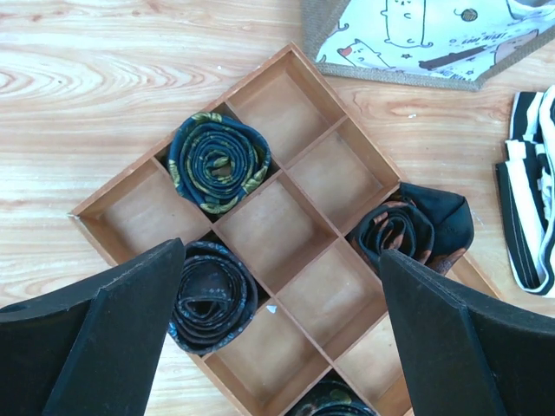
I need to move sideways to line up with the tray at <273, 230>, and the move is 1.2 cm left.
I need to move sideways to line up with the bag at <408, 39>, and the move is 10.9 cm right.
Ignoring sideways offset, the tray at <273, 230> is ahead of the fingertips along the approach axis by 13.2 cm.
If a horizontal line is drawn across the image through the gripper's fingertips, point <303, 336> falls below it.
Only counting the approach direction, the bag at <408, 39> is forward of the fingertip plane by 23.5 cm.
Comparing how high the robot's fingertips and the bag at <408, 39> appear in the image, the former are lower.
